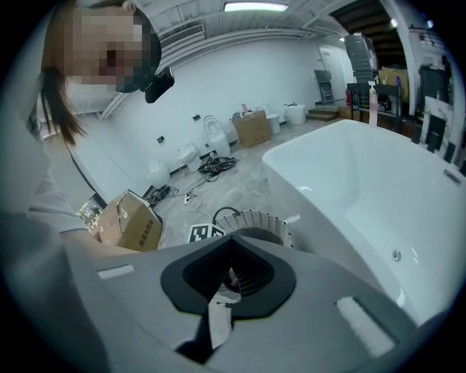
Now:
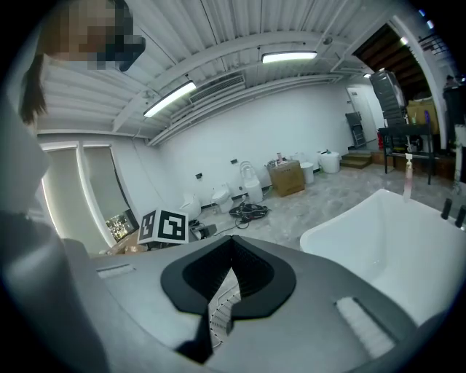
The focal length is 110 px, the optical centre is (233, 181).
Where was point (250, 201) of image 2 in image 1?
[217, 156]
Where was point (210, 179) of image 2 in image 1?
[173, 141]
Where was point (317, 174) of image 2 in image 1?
[283, 126]
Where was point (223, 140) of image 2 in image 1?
[182, 95]
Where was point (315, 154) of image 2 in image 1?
[281, 107]
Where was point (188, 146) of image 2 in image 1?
[144, 109]
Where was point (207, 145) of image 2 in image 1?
[164, 104]
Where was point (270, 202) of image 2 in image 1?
[238, 154]
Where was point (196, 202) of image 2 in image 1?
[163, 169]
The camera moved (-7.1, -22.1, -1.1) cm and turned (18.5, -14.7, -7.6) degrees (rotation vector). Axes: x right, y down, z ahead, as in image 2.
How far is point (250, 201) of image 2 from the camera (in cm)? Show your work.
Same point in image 1: (217, 156)
Lens distortion: small
With the camera's turn undone = (217, 156) rotated by (-18.5, 14.7, 7.6) degrees = (247, 192)
Parallax in y = 192 - 201 = -9 px, too small to triangulate
Depth: about 262.7 cm
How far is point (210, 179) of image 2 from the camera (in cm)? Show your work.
Same point in image 1: (173, 141)
Lens distortion: too large to triangulate
Depth: about 312.7 cm
